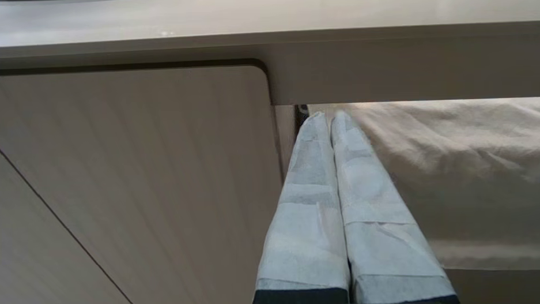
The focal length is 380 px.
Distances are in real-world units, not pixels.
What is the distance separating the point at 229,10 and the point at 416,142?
17.38 inches

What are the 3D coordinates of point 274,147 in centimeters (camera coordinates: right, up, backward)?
(0.7, 0.7, -52.0)

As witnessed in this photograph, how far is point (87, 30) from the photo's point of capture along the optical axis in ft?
1.512

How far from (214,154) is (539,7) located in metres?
0.437

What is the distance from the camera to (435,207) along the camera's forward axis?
2.377ft

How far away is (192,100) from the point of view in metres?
0.473

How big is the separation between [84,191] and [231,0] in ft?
1.280

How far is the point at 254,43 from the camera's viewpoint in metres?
0.417

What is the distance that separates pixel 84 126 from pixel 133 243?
0.292m

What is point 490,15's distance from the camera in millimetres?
383

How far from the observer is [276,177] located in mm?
563

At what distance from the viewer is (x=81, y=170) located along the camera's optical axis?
1.943 feet

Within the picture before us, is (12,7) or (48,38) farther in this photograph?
(12,7)

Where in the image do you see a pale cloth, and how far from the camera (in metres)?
(504, 175), 0.675 metres

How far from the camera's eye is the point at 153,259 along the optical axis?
76.8 centimetres

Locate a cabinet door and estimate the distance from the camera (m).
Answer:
(101, 192), 0.627 m

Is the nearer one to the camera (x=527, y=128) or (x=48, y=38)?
(x=48, y=38)

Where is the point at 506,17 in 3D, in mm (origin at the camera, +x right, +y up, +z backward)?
(252, 143, -375)

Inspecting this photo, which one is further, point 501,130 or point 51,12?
point 501,130
